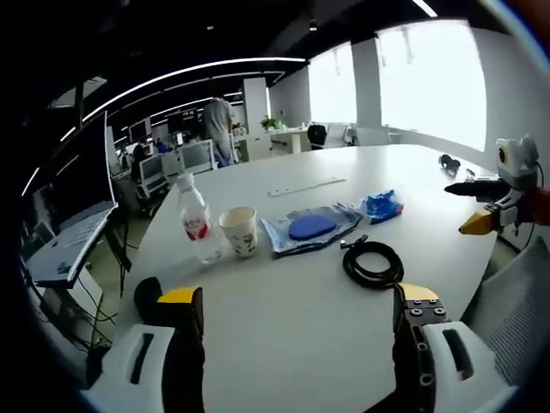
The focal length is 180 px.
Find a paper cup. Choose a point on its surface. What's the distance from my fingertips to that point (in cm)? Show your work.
Where the fingertips would meet: pixel (289, 282), depth ≈ 12.4 cm
Paper cup: pixel (243, 244), depth ≈ 32.0 cm
Ahead = object depth − fingertip depth = 32.0 − 12.4 = 19.6 cm
Right of the fingertips ≈ -8.7 cm
Down from the fingertips ≈ 0.9 cm
Total distance = √(ahead² + right² + down²) = √(19.6² + (-8.7)² + 0.9²) = 21.5 cm
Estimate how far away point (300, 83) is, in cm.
408.8
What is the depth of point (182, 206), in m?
0.268
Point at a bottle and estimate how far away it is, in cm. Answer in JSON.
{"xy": [201, 231], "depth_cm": 29.0}
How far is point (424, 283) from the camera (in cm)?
23.3
